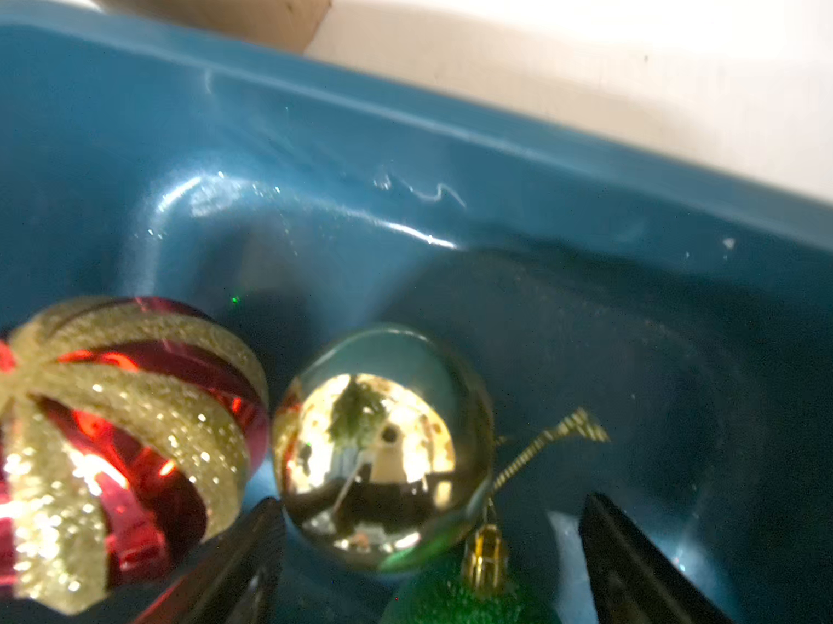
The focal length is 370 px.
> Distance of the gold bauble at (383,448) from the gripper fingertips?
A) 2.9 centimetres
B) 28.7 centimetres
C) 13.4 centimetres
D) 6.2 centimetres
A
